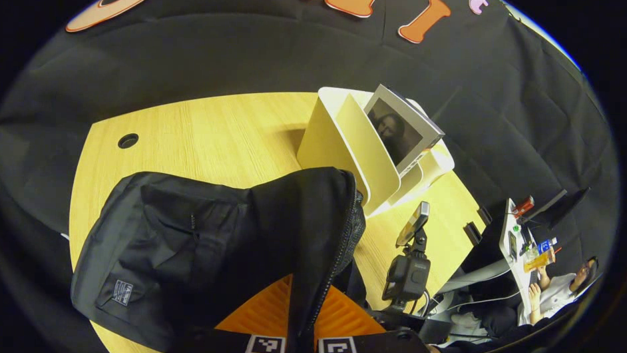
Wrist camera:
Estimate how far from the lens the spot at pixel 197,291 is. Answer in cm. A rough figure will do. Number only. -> 23
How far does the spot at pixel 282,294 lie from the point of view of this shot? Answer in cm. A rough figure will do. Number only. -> 10
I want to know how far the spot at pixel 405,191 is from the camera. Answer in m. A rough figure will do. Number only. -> 0.47
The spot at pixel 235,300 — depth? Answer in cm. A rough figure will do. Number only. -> 23
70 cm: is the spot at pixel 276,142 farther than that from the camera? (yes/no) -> no
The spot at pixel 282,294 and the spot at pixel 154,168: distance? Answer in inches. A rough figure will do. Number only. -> 17
